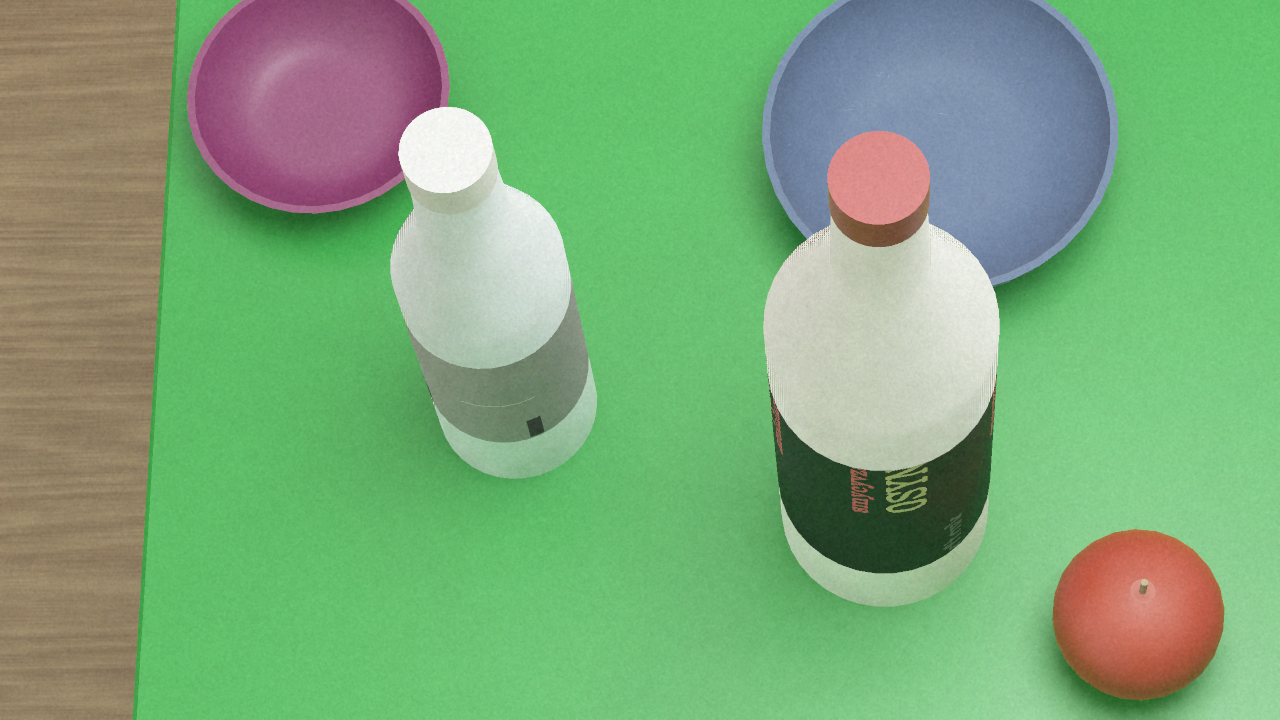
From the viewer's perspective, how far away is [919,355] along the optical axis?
44.89 inches

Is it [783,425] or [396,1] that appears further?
[396,1]

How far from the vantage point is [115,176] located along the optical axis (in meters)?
2.386

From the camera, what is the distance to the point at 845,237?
3.561ft

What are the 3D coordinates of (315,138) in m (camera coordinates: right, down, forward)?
(-0.126, -0.086, 1.415)

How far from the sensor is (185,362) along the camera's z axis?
54.69 inches

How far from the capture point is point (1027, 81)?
55.02 inches

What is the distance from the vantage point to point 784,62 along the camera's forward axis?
1381 mm

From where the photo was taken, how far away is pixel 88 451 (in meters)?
2.318

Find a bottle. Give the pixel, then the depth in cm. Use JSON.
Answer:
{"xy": [882, 385], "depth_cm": 114.7}

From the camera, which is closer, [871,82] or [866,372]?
[866,372]

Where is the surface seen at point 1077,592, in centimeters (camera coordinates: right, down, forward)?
(15.4, 8.2, 128.3)

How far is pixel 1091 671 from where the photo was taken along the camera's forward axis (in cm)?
128.4

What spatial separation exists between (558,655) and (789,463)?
145 millimetres

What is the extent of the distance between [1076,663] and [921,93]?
0.244m

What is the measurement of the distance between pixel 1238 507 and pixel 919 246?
0.294m

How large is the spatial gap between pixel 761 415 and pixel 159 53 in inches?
44.66

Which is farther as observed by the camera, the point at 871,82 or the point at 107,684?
the point at 107,684
